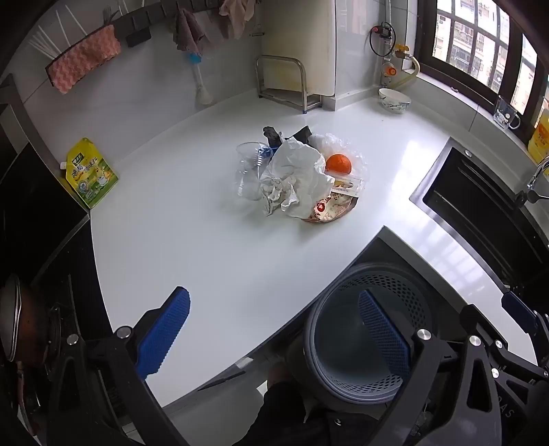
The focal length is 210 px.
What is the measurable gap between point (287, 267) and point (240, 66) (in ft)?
2.053

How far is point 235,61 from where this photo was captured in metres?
0.492

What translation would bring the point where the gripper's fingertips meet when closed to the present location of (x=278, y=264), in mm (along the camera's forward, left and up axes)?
(174, -6, -16)

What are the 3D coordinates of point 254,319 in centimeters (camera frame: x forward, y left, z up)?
(26.4, 2.7, -12.1)

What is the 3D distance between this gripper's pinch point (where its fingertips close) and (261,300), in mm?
161

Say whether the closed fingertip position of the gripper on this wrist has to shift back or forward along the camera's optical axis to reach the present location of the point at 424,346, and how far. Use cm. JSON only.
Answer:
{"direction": "back", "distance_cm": 7.5}

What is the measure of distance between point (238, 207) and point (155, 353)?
317 millimetres

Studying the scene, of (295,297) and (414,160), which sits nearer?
(295,297)

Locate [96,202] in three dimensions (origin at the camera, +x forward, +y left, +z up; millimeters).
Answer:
(436, 506, 77)

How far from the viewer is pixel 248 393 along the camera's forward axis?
2.610 feet

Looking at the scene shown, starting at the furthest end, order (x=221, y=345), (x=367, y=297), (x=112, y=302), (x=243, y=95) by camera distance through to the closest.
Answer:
(x=243, y=95)
(x=112, y=302)
(x=221, y=345)
(x=367, y=297)

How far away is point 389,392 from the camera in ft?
0.796

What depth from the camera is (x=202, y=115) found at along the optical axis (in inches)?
22.02

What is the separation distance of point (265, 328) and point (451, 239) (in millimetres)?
366

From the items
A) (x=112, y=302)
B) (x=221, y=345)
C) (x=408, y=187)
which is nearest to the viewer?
(x=221, y=345)

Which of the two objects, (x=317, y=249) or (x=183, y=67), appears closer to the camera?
(x=317, y=249)

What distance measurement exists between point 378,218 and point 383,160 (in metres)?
0.175

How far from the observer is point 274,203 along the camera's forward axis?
0.340 m

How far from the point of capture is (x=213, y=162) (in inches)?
17.69

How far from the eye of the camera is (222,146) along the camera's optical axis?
481mm

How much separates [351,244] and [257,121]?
1.408 ft

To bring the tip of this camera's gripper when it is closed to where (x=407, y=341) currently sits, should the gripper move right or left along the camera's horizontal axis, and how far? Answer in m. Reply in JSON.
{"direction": "right", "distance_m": 0.052}

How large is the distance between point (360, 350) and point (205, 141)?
0.696 m

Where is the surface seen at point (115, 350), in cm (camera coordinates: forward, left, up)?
(5.2, 6.0, -4.5)

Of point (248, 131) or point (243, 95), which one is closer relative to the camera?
point (248, 131)

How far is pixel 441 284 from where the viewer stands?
0.267 m

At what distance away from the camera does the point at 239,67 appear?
51.5cm
